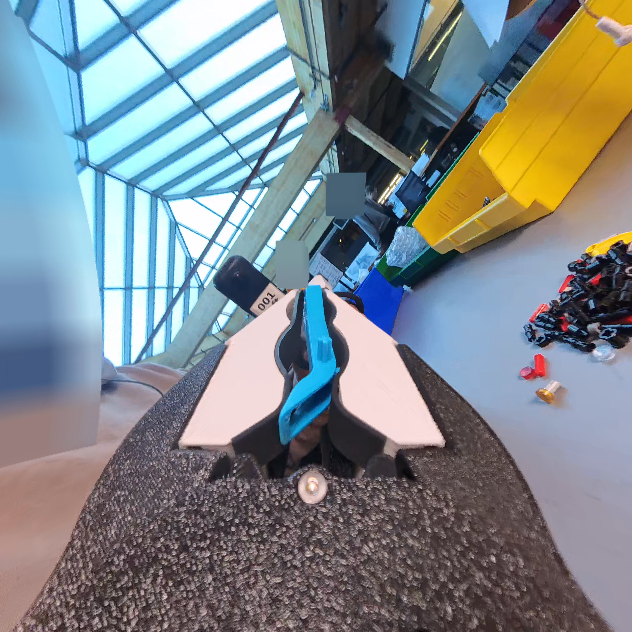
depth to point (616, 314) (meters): 0.13
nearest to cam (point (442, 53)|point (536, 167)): point (536, 167)
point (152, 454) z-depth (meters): 0.06
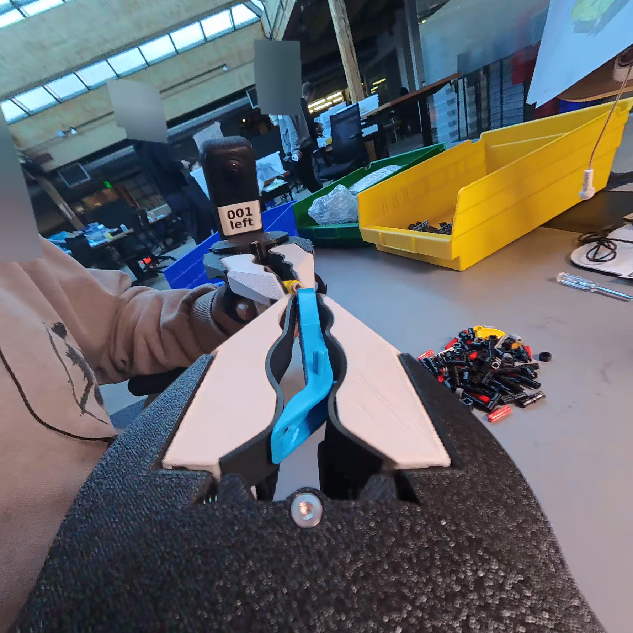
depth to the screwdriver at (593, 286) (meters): 0.26
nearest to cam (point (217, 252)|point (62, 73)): point (217, 252)
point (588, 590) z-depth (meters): 0.12
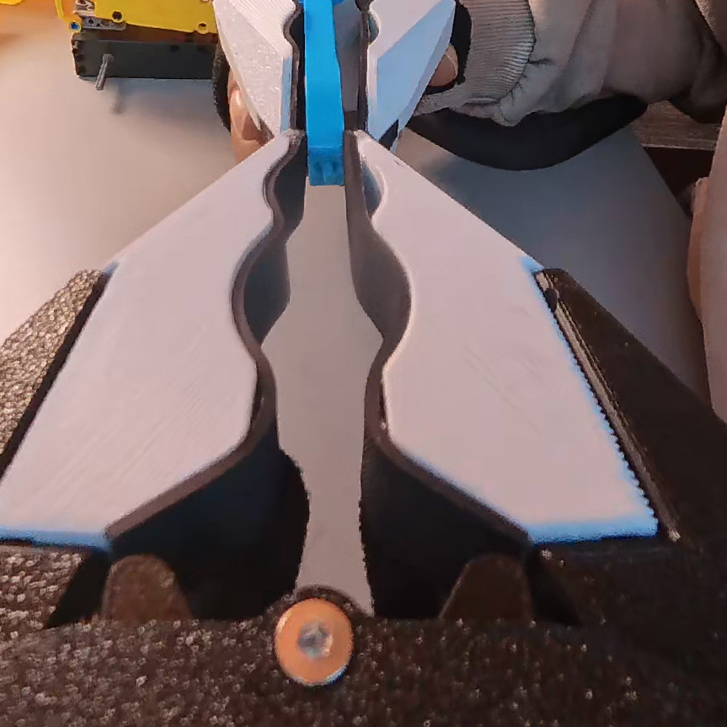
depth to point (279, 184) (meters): 0.11
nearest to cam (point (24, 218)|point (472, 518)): point (472, 518)
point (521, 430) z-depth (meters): 0.08
